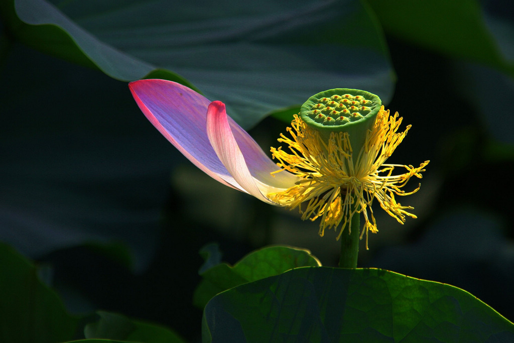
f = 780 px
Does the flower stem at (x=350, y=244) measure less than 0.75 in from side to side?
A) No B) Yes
B
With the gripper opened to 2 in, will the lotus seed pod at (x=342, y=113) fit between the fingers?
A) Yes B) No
A
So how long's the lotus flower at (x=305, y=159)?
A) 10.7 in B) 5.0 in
B
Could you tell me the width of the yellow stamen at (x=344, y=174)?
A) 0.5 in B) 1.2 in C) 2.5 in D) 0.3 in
C
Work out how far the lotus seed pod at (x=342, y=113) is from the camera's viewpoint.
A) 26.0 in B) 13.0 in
B
